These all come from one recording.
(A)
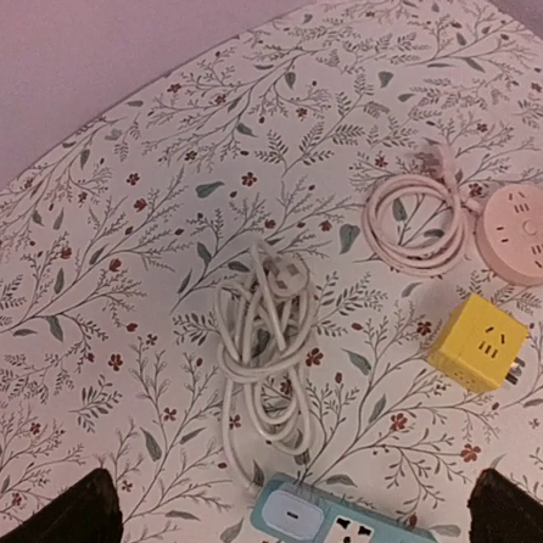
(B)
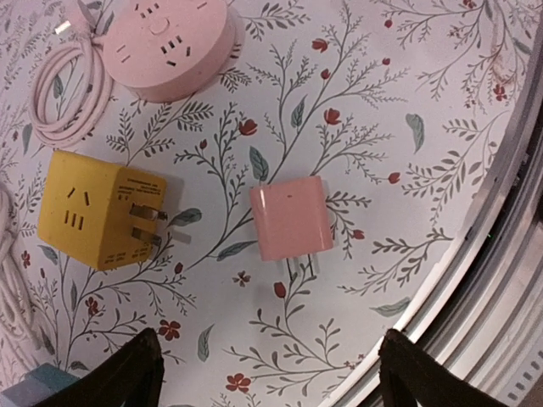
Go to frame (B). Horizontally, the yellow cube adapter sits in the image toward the left.
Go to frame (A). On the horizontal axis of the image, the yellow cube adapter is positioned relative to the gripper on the right.
